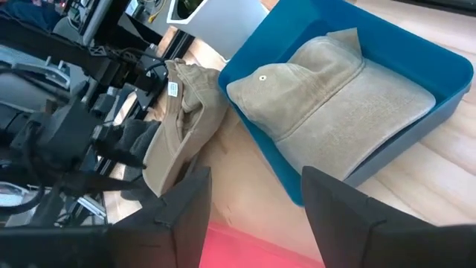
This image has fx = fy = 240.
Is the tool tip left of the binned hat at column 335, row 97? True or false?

True.

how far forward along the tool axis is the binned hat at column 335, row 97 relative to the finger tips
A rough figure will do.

5 inches.

